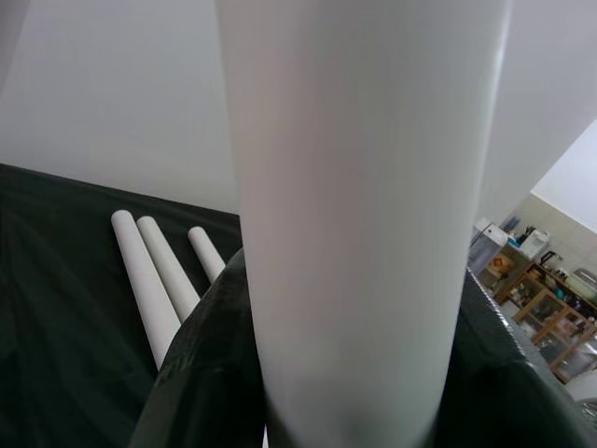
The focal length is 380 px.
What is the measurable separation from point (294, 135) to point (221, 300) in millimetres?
32

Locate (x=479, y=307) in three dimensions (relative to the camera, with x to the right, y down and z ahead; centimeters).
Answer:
(3.1, 1.5, 6.5)

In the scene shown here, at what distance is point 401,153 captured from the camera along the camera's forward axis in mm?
50

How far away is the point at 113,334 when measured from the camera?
32.9 cm

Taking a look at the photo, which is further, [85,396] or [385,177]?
[85,396]

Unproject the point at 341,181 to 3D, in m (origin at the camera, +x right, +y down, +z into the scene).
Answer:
(0.005, -0.006, 0.052)

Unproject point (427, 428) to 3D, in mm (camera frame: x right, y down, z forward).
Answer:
(20, 33, 61)

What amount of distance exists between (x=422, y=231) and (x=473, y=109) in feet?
0.060

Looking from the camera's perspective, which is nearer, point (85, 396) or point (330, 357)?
point (330, 357)

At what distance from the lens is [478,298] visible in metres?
0.068

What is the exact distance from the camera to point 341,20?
0.045 metres

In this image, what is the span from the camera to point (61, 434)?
0.805 feet

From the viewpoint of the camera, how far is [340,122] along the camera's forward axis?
49 mm

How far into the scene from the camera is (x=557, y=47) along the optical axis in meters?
0.852

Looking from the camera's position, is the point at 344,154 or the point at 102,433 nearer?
the point at 344,154

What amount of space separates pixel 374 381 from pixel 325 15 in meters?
0.050

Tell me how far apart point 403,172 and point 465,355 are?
32mm

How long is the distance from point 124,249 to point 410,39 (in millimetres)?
431

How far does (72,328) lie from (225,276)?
1.014 feet

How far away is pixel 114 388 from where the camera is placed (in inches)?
11.44

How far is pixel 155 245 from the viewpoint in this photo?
451mm
